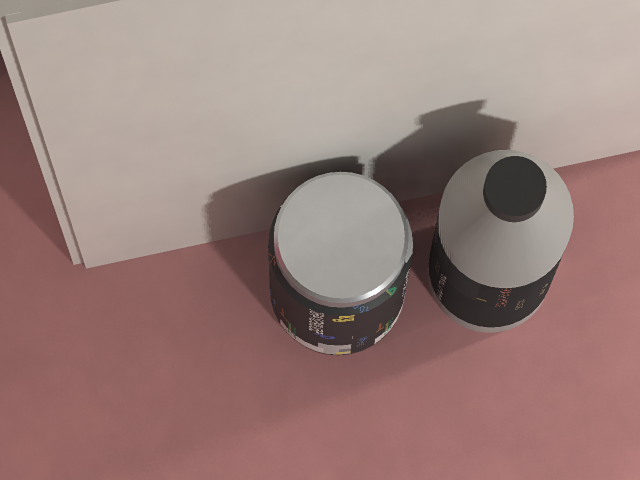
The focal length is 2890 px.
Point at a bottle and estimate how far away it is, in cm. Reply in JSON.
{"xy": [498, 240], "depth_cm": 142.4}
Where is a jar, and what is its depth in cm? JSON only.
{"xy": [339, 263], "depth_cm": 145.0}
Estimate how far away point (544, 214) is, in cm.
142.3
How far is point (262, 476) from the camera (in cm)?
156.0
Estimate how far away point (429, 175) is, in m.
1.551
